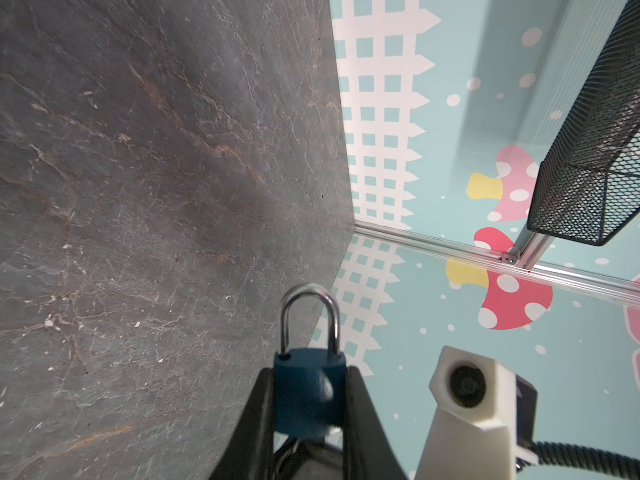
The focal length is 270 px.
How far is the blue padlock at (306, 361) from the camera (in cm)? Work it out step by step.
Real size ≈ 2.4 cm
Edge pixels: (274, 361), (345, 361)
Size in the image = 345 - 274 = 71 px
Distance = focal length · real size / size in the image = 270 · 2.4 / 71 = 9.1 cm
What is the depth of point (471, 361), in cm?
14.5
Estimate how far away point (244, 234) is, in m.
0.341
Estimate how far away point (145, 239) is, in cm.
22.4
